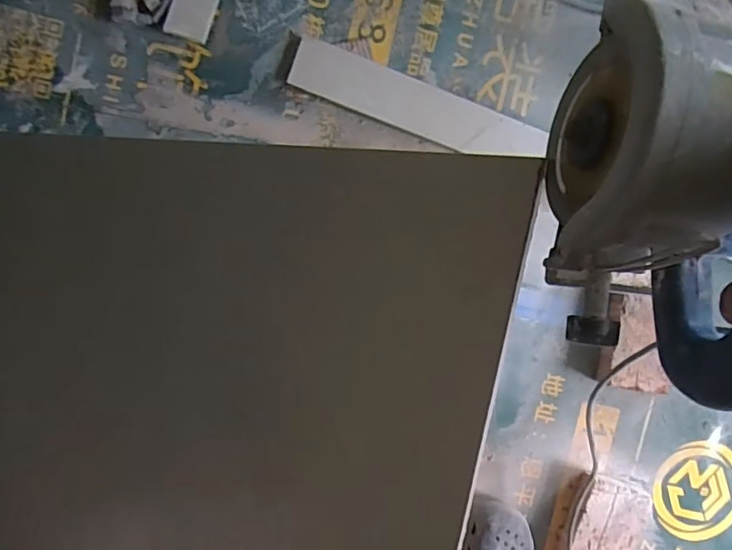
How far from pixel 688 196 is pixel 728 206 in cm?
2.5

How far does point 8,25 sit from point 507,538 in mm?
1062

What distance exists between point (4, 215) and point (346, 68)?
0.54m

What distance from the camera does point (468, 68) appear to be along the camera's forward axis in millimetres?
837

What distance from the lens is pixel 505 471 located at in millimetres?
831

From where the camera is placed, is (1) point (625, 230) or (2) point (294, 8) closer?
(1) point (625, 230)

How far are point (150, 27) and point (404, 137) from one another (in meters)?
0.40

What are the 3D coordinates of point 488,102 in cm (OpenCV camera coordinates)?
(19.4, -26.5, 84.1)

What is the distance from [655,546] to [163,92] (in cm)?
106.8

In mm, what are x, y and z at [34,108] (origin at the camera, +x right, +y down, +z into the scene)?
(-485, -240, 829)

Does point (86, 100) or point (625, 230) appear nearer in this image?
point (625, 230)

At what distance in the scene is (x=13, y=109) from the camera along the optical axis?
826 mm

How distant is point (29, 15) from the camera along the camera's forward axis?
82.8cm

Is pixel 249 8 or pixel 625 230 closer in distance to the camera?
pixel 625 230

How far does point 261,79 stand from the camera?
0.83 meters

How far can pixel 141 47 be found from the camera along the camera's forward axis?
82.9 centimetres

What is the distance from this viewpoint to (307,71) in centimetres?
82.2

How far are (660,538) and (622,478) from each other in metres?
0.13

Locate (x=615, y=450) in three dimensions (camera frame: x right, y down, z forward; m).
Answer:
(0.414, 0.290, 0.836)

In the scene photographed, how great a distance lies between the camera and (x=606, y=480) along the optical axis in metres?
0.82

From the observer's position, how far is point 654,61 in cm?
22.2
